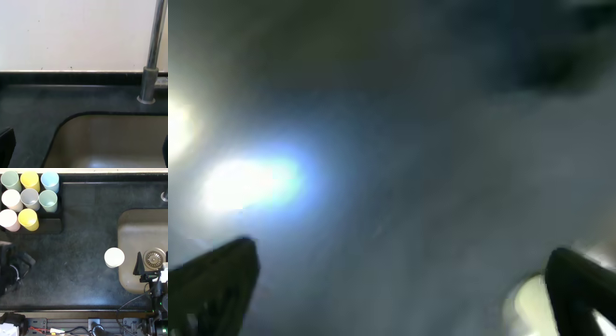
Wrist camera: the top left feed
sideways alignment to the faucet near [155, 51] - Right: 6.1 in.
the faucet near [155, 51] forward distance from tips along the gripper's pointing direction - 11.5 in.
